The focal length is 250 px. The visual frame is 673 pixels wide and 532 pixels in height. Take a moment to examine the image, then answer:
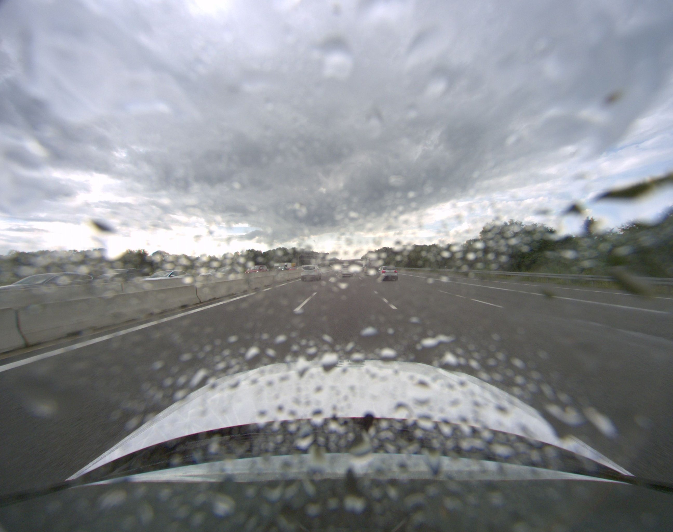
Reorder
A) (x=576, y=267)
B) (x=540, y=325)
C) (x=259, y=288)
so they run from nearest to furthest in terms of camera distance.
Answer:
(x=540, y=325) → (x=259, y=288) → (x=576, y=267)

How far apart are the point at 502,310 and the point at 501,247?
128ft

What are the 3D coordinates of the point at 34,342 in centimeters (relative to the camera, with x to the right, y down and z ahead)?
(-633, 159, 519)

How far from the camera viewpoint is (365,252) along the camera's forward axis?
6681cm

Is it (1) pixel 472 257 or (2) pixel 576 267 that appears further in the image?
(1) pixel 472 257

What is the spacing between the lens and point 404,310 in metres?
8.43

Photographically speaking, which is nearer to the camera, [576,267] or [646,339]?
[646,339]

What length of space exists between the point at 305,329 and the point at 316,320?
2.81 feet

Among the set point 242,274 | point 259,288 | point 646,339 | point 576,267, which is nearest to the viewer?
point 646,339

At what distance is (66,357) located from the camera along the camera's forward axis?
15.0 ft

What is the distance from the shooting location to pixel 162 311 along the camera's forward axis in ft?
29.1

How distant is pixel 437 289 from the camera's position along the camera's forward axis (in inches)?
604

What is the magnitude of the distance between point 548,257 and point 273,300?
135 ft

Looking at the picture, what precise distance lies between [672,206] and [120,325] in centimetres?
3593

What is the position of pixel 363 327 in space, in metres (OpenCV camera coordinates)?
(0.55, 1.53, 6.19)

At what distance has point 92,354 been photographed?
14.8 feet

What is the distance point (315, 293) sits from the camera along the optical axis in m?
14.0

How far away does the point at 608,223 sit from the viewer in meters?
45.8

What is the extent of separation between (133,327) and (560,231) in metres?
50.3

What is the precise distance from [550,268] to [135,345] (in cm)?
4145

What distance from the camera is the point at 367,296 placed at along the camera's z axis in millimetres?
12306

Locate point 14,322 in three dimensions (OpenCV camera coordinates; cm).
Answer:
(-653, 113, 502)

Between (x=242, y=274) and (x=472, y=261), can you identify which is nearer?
(x=242, y=274)
